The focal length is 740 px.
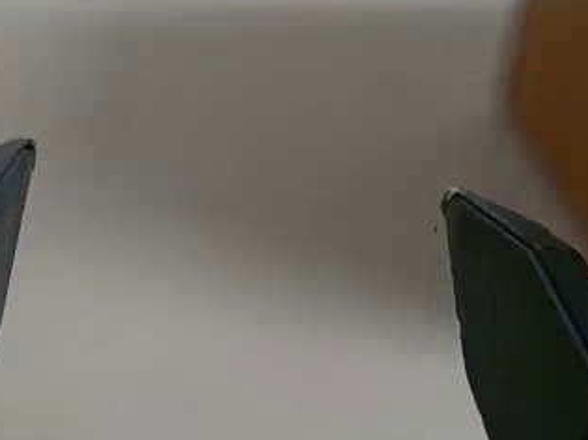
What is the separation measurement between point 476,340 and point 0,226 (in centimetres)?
6.3

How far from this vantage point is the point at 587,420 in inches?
3.05

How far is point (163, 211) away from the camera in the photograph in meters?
0.236

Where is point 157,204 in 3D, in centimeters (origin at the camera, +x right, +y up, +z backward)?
(-4.5, 0.5, -23.8)

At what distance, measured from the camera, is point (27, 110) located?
0.285 m

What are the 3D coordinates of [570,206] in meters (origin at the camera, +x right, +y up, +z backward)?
(0.089, 0.005, -0.252)

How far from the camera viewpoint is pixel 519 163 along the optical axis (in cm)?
26.4

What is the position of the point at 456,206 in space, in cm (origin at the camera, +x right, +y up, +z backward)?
(2.3, 0.2, -11.2)

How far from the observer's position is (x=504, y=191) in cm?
25.3

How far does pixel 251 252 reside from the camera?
0.734 ft

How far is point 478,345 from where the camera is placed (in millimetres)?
103

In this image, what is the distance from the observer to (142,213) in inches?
9.25

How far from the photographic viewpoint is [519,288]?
0.092 meters
